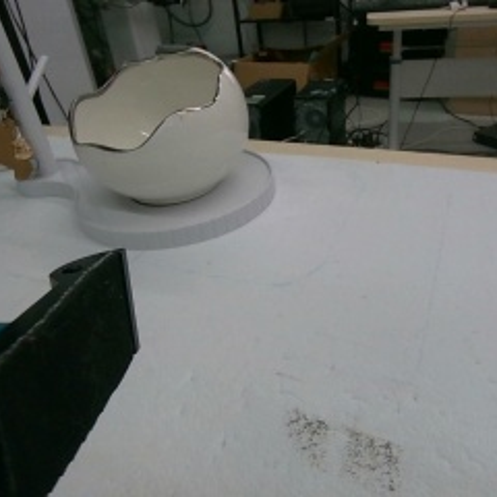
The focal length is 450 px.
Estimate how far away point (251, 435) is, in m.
0.195
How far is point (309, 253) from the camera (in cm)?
30.8
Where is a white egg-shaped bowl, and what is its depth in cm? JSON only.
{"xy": [160, 127], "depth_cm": 29.2}
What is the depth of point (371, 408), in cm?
20.2
